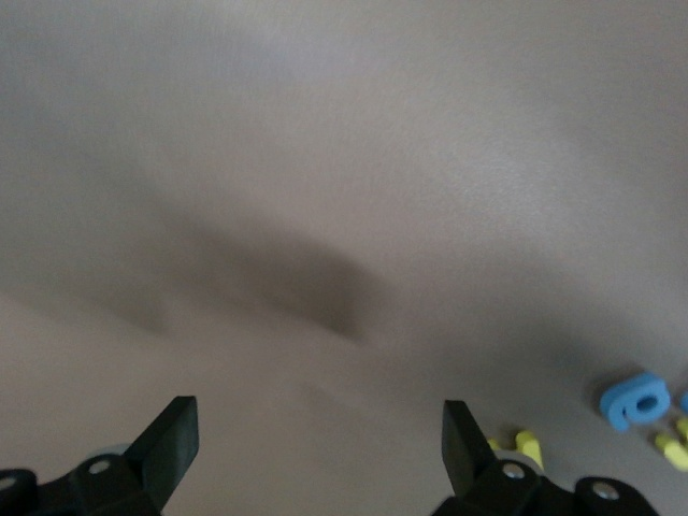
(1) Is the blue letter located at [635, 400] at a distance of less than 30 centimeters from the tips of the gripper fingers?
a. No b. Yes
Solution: b
